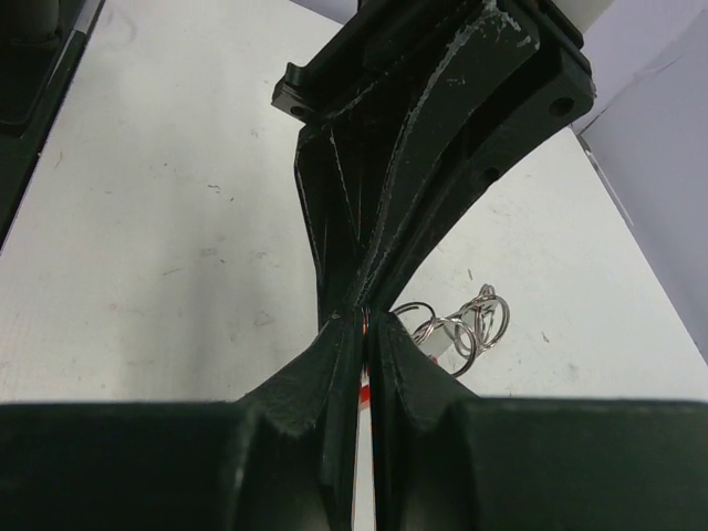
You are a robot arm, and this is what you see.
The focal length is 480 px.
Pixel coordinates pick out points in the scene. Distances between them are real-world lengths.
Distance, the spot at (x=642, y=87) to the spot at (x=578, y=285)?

Looks like 0.447 m.

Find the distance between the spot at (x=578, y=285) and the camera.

0.528 m, roughly.

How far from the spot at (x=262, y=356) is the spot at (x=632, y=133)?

About 0.746 m, straight-line.

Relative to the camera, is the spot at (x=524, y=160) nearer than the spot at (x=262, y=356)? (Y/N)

N.

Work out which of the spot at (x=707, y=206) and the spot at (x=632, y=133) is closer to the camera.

The spot at (x=707, y=206) is nearer.

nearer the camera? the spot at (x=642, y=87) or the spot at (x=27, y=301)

That would be the spot at (x=27, y=301).

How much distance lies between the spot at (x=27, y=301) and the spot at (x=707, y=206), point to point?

About 0.766 m, straight-line.

